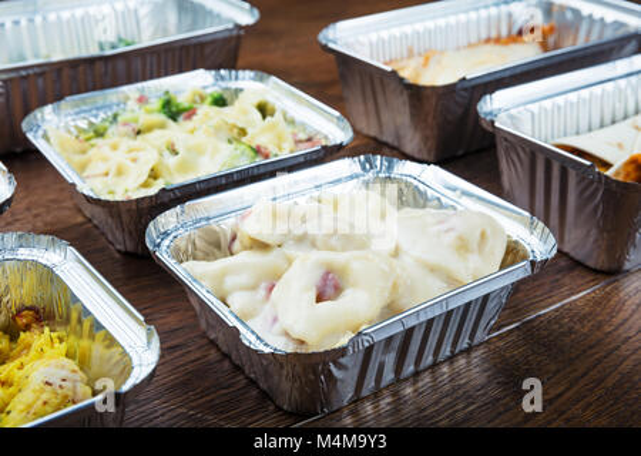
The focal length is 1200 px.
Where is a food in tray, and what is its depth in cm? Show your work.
Pixel: (345, 265)
Endpoints: (194, 277), (504, 240)
Size in the image = √((504 - 194)² + (277 - 240)²) = 312 px
True size ≈ 11.8 cm
Distance from the camera = focal length · true size / size in the image = 1200 · 11.8 / 312 = 45.4 cm
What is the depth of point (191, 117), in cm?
59.2
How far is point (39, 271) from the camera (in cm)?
45.1
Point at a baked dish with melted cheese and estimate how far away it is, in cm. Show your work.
Pixel: (469, 59)
Endpoints: (399, 73), (553, 32)
Size in the image = √((553 - 399)² + (73 - 32)²) = 159 px
True size ≈ 8.5 cm
Distance from the camera = focal length · true size / size in the image = 1200 · 8.5 / 159 = 64.2 cm
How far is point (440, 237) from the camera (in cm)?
46.6
